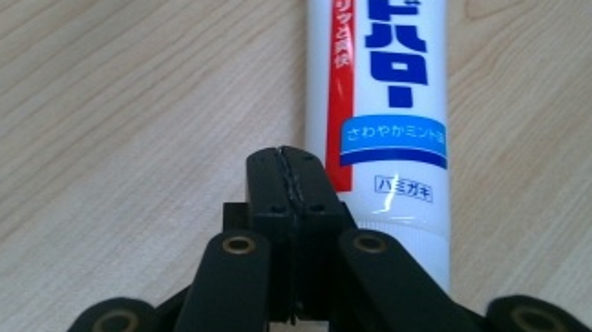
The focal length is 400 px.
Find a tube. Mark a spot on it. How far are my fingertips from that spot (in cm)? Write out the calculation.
Where the fingertips would meet: at (271, 185), depth ≈ 11.4 cm
Tube: at (390, 77), depth ≈ 12.3 cm
Ahead = object depth − fingertip depth = 12.3 − 11.4 = 0.9 cm
Right of the fingertips ≈ 3.8 cm
Down from the fingertips ≈ -3.3 cm
Distance = √(ahead² + right² + down²) = √(0.9² + 3.8² + (-3.3)²) = 5.1 cm
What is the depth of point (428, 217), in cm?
11.5
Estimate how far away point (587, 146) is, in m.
0.145
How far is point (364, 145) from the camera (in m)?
0.119
